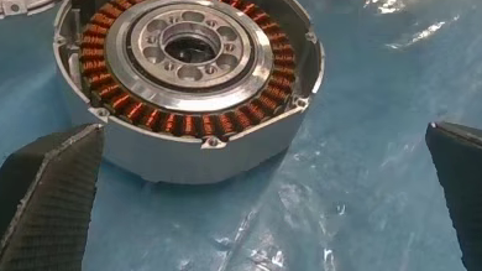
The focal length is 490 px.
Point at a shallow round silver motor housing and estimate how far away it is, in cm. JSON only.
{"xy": [194, 58], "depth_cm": 17.3}
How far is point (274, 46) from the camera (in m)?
0.178
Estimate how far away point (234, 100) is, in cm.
15.8
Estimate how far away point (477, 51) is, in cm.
24.0
